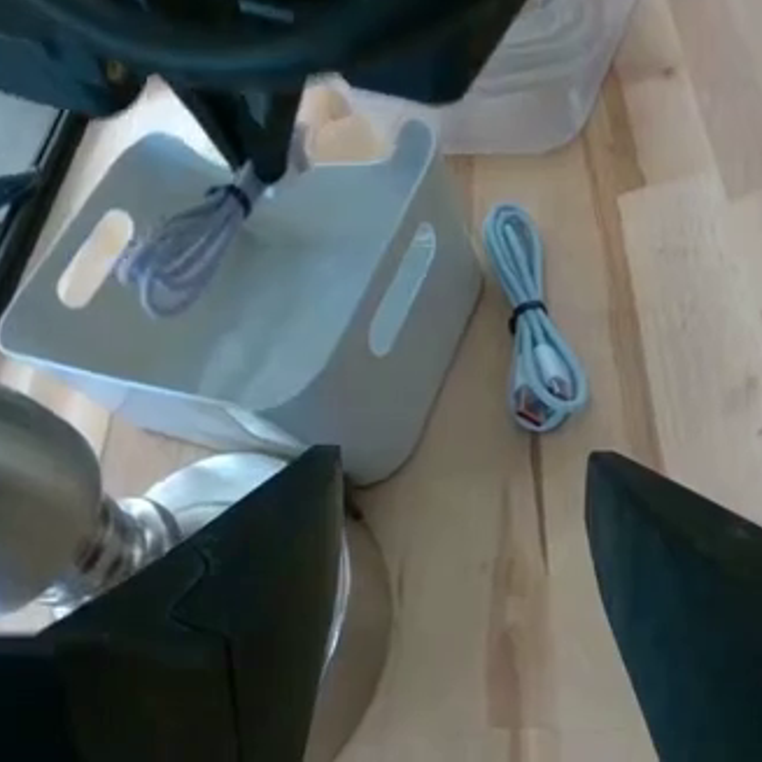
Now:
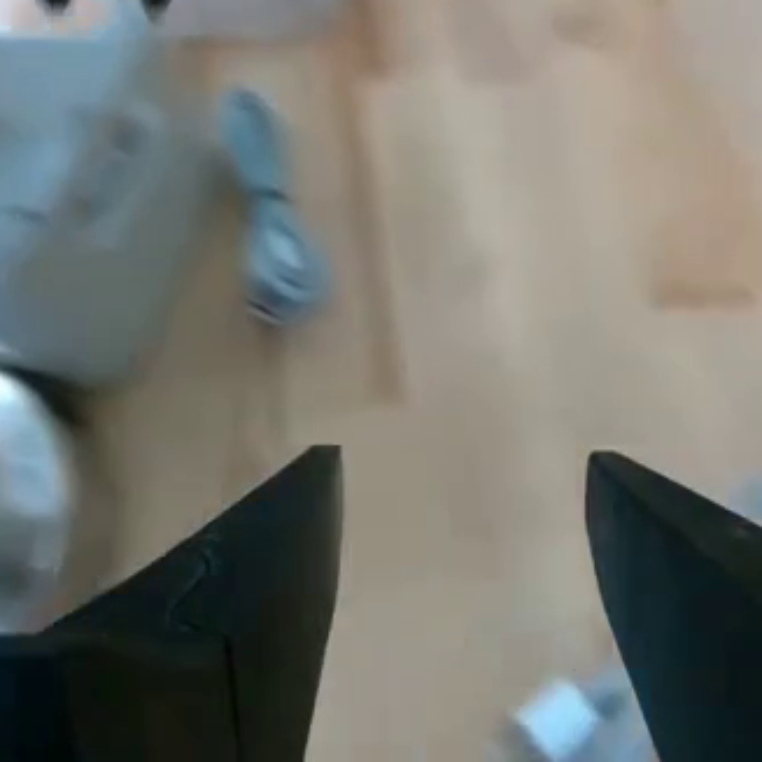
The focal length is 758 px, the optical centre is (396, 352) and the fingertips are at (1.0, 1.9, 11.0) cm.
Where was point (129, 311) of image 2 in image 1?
[402, 414]
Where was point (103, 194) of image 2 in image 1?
[391, 310]
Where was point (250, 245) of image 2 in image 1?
[516, 356]
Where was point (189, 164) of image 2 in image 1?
[461, 278]
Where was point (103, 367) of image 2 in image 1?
[377, 464]
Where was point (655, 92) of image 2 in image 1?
out of view
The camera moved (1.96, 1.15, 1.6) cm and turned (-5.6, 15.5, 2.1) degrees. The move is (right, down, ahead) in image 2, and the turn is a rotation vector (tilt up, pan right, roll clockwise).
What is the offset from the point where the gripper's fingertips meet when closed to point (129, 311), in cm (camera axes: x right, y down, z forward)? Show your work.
Same point in image 1: (402, 414)
Lens distortion: small
With the camera's turn undone = (402, 414) rotated by (5.6, -15.5, -2.1) degrees = (193, 344)
Shift in x = 193 - 129 = 64 px
Pixels from centre = 193 - 396 = -203 px
Depth = (focal length * move right - pixels from centre * move ahead) / shift = (758 * 1.96 - (-203) * 1.6) / 64 = (1485.68 - (-324.8)) / 64 = 1810.48 / 64 = 28.3 cm
Right of the camera = (x - centre x) * depth / focal length = (129 - 396) * 28.3 / 758 = -10.0 cm
Down from the camera = (y - centre y) * depth / focal length = (311 - 352) * 28.3 / 758 = -1.5 cm
Offset = (right, down, depth) - fingertips = (-10.0, -1.5, 28.3) - (1.0, 1.9, 11.0) = (-11.0, -3.4, 17.3) cm
Between the fingers? no
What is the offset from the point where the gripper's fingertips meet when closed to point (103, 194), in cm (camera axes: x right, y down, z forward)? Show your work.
Same point in image 1: (391, 310)
Lens distortion: small
With the camera's turn undone = (391, 310) rotated by (5.6, -15.5, -2.1) degrees = (176, 236)
Shift in x = 176 - 103 = 73 px
Pixels from centre = 176 - 396 = -220 px
Depth = (focal length * move right - pixels from centre * move ahead) / shift = (758 * 1.96 - (-220) * 1.6) / 73 = (1485.68 - (-352)) / 73 = 1837.68 / 73 = 25.2 cm
Right of the camera = (x - centre x) * depth / focal length = (103 - 396) * 25.2 / 758 = -9.7 cm
Down from the camera = (y - centre y) * depth / focal length = (194 - 352) * 25.2 / 758 = -5.3 cm
Offset = (right, down, depth) - fingertips = (-9.7, -5.3, 25.2) - (1.0, 1.9, 11.0) = (-10.7, -7.2, 14.2) cm
Between the fingers? no
